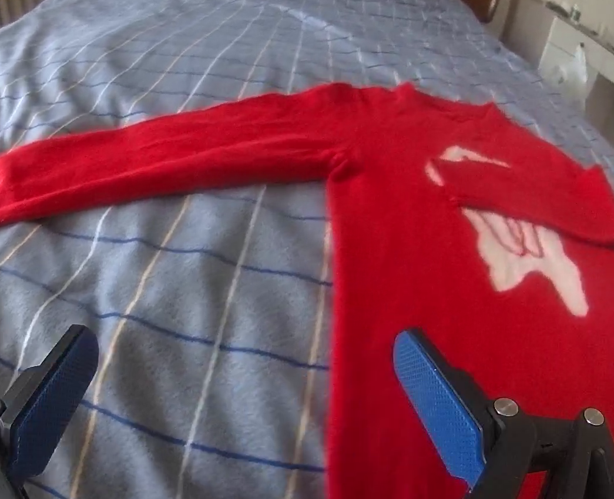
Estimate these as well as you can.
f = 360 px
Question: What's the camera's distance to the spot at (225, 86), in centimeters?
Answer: 35 cm.

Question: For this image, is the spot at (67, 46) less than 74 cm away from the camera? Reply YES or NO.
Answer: YES.

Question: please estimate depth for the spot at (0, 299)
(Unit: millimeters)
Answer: 146 mm.

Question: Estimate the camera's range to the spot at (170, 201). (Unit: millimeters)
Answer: 226 mm.

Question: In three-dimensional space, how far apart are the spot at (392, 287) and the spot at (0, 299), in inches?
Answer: 9 in.

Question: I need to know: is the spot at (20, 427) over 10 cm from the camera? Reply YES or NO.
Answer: NO.

